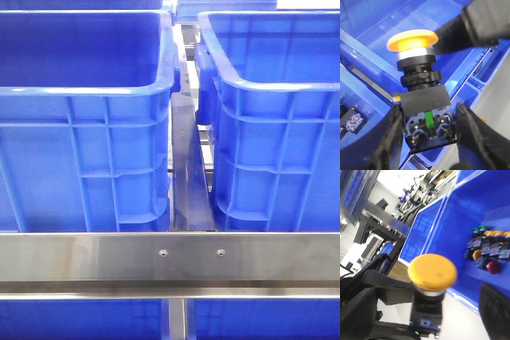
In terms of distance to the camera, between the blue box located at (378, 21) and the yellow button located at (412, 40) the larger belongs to the blue box.
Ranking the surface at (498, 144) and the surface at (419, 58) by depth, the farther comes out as the surface at (419, 58).
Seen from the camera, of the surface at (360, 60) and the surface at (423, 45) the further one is the surface at (360, 60).
